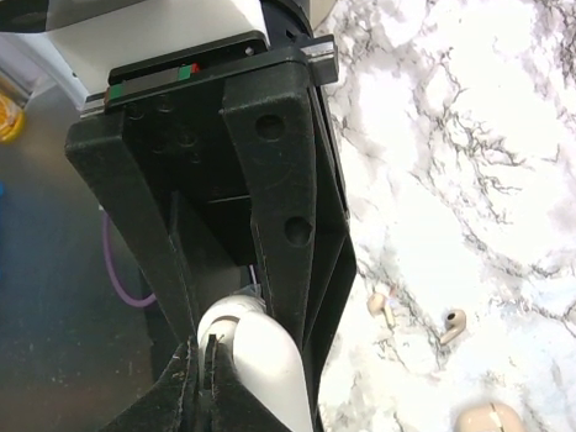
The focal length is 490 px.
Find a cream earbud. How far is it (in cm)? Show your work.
Position in the image: (456, 319)
Endpoints: (451, 341), (458, 310)
Apparent size = sqrt((458 - 451)^2 + (341 - 310)^2) = 32 px
Real size: about 2.7 cm
Distance from the camera = focal length * real size / apparent size = 490 * 2.7 / 32 = 41.3 cm
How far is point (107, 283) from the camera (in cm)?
56.4
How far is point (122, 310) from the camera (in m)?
0.543
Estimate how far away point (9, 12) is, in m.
0.104
